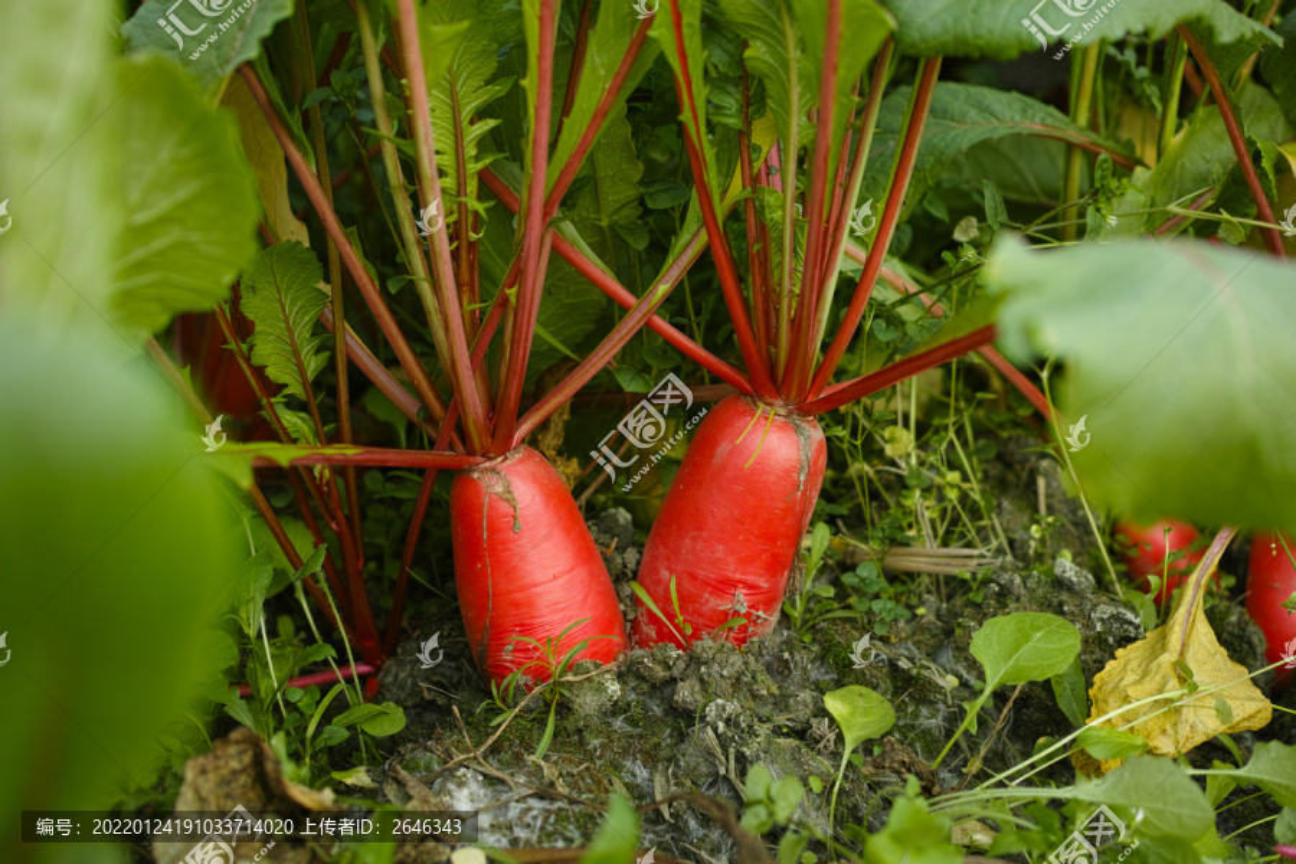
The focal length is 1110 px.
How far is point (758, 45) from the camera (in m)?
0.442
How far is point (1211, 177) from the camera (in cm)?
59.1
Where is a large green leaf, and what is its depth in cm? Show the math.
Position in the image: (179, 199)
Edges: (173, 64), (179, 311)
Span in pixels = sqrt((179 - 173)**2 + (311 - 64)**2) = 247 px
True span ~ 8.4 cm
Depth = focal length * true span / span in pixels = 1110 * 8.4 / 247 = 37.7 cm
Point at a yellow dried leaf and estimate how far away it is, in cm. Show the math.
Position in the image: (1164, 678)
Edges: (1100, 774), (1233, 532)
Span in pixels = sqrt((1233 - 1100)**2 + (774 - 532)**2) = 276 px
True span ~ 12.1 cm
Depth = focal length * true span / span in pixels = 1110 * 12.1 / 276 = 48.7 cm
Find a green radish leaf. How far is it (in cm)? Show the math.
Position in the image: (961, 130)
Edges: (869, 153), (1226, 138)
Span in pixels = sqrt((1226 - 869)**2 + (153 - 138)**2) = 357 px
True span ~ 19.8 cm
Depth = focal length * true span / span in pixels = 1110 * 19.8 / 357 = 61.6 cm
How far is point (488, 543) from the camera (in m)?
0.478
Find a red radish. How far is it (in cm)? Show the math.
Position in the image: (730, 526)
Edges: (676, 644), (782, 414)
Span in pixels = sqrt((782 - 676)**2 + (644 - 414)**2) = 253 px
True span ~ 11.5 cm
Depth = focal length * true span / span in pixels = 1110 * 11.5 / 253 = 50.5 cm
